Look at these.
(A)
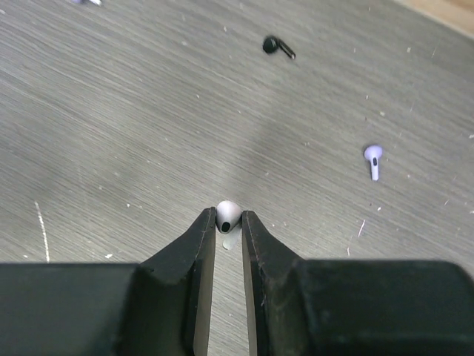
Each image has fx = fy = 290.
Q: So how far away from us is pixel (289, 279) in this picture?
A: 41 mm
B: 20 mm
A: A
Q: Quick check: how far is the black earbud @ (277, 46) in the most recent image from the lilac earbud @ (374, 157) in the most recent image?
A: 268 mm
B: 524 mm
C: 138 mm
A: C
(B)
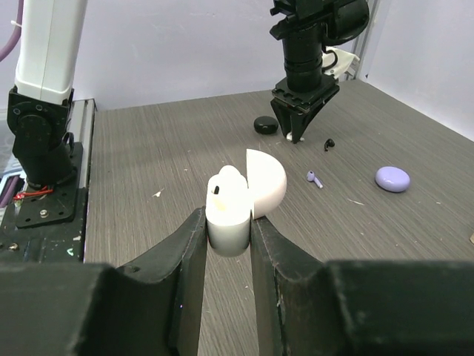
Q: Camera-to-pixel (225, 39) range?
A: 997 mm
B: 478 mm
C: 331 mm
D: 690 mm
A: D
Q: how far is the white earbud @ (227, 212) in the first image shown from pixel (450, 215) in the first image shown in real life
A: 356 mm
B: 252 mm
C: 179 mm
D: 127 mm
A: B
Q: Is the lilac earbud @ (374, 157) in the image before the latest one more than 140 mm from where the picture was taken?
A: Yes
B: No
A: A
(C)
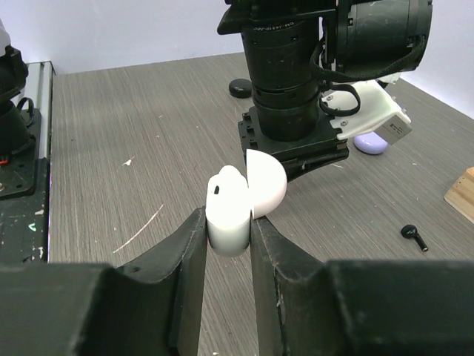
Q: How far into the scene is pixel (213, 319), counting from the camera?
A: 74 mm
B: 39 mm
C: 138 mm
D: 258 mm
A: D
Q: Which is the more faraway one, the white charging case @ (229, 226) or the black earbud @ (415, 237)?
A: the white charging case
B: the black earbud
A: B
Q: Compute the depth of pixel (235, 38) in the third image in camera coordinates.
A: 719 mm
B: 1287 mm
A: A
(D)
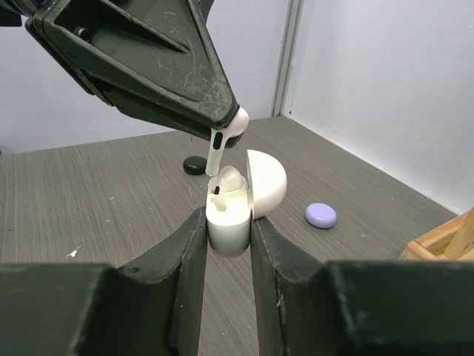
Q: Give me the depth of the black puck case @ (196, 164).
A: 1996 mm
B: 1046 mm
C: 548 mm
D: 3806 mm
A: C
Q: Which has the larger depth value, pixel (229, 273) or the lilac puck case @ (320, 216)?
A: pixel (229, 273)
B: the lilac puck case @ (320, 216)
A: B
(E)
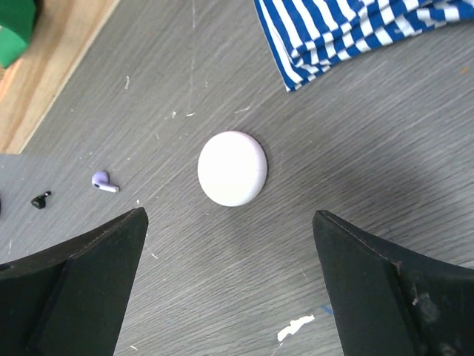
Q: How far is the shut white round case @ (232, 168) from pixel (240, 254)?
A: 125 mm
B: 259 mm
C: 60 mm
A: C
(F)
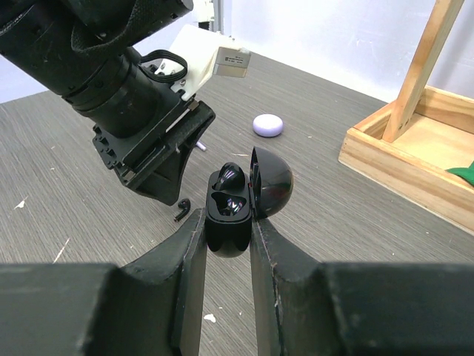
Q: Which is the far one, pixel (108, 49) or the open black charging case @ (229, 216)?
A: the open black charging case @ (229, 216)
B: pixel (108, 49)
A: B
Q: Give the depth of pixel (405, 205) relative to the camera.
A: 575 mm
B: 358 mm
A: B
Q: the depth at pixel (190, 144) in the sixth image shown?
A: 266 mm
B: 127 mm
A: A
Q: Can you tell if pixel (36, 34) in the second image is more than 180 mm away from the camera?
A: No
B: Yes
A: B
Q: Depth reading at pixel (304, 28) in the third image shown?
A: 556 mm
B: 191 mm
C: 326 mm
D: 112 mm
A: B
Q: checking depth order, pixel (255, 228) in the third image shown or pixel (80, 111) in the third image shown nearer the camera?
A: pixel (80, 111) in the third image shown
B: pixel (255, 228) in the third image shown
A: B
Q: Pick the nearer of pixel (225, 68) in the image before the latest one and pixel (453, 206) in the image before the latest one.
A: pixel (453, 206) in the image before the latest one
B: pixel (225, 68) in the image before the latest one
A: A
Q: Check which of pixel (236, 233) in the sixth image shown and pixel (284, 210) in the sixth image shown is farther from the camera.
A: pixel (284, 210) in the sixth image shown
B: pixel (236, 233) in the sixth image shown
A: A
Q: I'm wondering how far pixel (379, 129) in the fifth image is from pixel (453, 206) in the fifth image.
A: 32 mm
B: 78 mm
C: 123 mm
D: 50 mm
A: D
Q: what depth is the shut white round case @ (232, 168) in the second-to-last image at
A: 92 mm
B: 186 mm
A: B
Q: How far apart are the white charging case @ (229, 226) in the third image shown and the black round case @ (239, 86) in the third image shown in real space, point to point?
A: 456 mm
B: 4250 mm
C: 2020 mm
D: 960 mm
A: A
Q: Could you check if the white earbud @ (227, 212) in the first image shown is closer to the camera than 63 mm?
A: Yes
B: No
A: B
